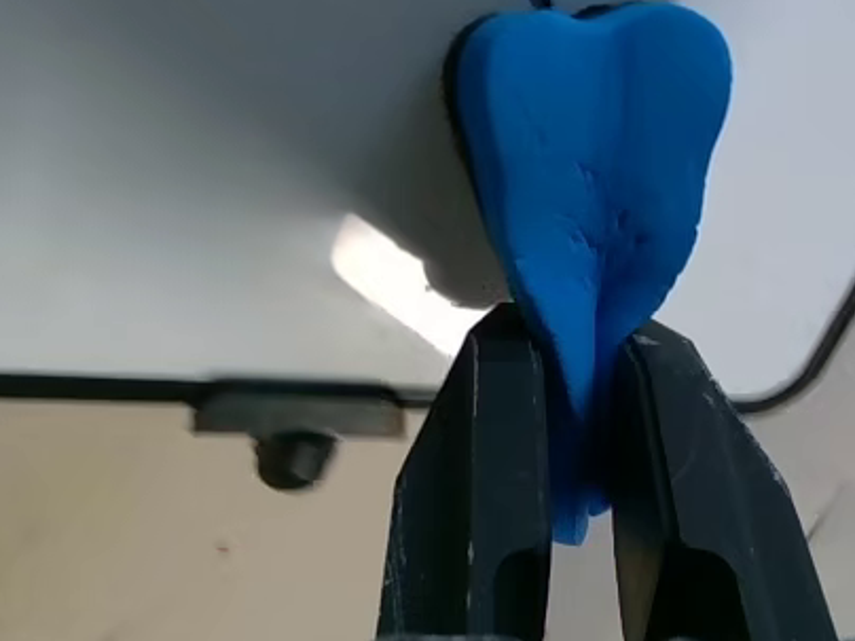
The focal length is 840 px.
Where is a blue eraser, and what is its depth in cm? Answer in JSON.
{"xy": [589, 119], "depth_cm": 10.1}
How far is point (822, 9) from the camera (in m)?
0.12
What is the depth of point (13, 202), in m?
0.10
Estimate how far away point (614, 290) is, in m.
0.11
